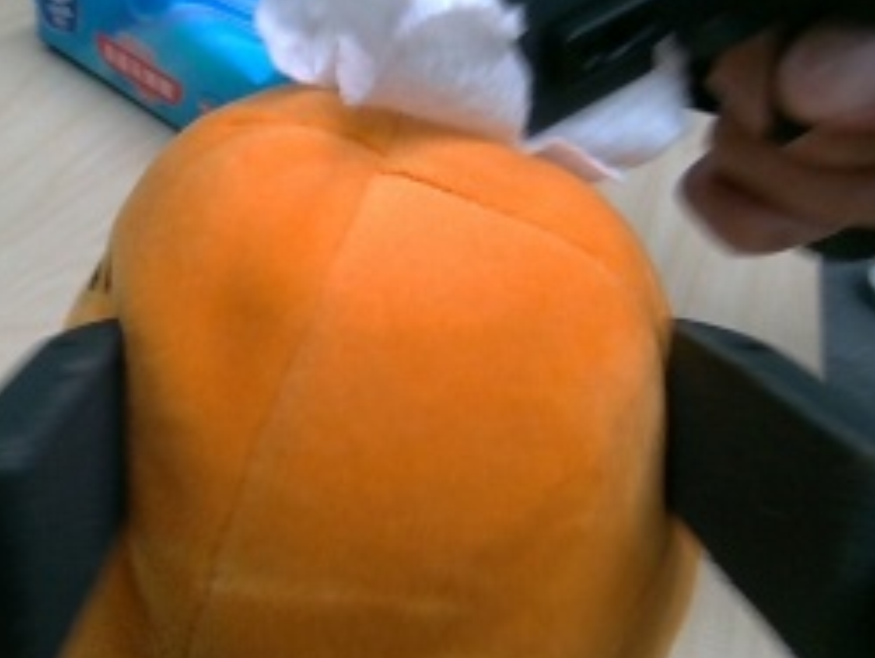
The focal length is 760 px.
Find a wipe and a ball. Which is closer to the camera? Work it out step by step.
Wipe: at (400, 8), depth: about 9.8 cm
Ball: at (383, 421), depth: about 7.6 cm
Comparison: 7.6 < 9.8
Closer to the camera: ball
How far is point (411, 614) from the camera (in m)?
0.073
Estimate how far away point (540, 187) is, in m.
0.096
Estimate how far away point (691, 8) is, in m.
0.111
